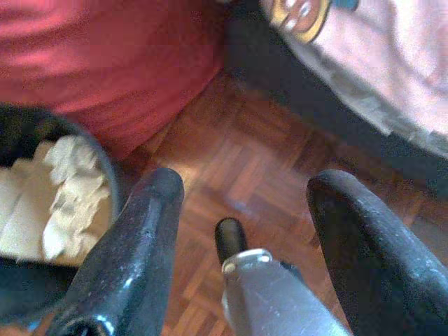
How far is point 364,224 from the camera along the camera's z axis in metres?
0.068

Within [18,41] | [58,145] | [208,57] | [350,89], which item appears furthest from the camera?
[208,57]

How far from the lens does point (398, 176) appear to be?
2.202 feet

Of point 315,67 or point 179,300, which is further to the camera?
point 179,300

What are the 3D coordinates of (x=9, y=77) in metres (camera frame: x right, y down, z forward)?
(-0.246, -0.103, 0.322)

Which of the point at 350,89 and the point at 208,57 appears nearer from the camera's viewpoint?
the point at 350,89

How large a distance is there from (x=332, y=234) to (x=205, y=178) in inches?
22.85

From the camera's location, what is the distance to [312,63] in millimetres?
414

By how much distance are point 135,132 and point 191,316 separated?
16.73 inches

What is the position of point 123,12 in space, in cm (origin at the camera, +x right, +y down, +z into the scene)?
(-12.2, -18.8, 33.9)

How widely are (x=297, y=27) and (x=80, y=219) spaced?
46.1 cm

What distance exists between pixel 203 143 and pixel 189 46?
0.231 m

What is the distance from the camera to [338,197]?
0.082 meters

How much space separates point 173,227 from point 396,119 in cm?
42.0

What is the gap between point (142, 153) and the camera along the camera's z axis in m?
0.658

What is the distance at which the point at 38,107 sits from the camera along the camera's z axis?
391mm

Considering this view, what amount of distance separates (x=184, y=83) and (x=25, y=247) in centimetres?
40.8

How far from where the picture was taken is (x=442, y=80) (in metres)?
0.309

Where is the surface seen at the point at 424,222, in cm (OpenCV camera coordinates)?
(48.0, 13.1, 66.7)

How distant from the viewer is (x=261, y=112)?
2.215ft

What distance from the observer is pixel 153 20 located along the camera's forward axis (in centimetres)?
38.6

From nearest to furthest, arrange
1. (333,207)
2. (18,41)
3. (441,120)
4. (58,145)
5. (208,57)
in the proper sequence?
(333,207) → (18,41) → (441,120) → (58,145) → (208,57)

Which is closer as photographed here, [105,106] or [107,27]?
[107,27]
